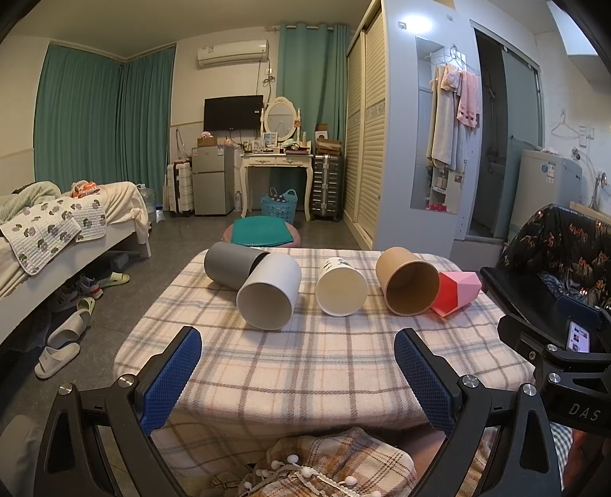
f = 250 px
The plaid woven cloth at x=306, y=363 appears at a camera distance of 0.25 meters.
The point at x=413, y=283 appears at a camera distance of 0.37 meters.
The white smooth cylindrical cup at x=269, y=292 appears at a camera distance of 0.28 meters.
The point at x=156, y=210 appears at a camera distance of 2.63 meters.
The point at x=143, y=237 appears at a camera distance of 1.47 meters.
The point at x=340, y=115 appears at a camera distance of 2.58 meters.
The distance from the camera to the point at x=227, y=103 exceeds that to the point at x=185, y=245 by 0.61 meters.
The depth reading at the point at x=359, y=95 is 1.94 meters.
